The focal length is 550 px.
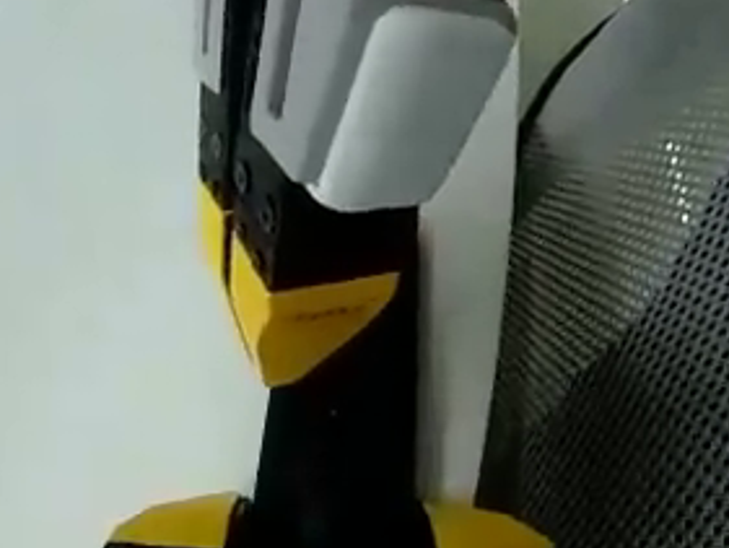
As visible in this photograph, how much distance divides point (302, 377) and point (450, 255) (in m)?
0.068

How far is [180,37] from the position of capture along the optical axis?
8.98 inches

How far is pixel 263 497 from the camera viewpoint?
0.107m

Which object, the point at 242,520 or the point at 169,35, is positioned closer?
the point at 242,520

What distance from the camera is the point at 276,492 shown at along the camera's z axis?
10.7 cm

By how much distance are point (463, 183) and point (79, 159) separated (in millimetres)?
143

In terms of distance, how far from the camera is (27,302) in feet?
0.501

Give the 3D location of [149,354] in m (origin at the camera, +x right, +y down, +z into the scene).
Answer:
(-0.061, 0.024, 0.147)

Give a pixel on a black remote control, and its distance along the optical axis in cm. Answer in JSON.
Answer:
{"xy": [325, 455], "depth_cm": 11.0}

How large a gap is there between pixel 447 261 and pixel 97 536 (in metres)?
0.129

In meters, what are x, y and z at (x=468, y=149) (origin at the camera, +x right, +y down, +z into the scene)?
(0.039, -0.045, 0.196)

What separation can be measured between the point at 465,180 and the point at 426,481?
103mm

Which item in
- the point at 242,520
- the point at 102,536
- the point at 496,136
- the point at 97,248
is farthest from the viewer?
the point at 496,136

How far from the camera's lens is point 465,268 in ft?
0.551

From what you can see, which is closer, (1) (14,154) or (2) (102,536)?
(2) (102,536)

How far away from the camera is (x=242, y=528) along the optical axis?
0.309ft

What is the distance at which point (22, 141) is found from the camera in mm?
190

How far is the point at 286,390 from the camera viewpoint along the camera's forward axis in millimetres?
123
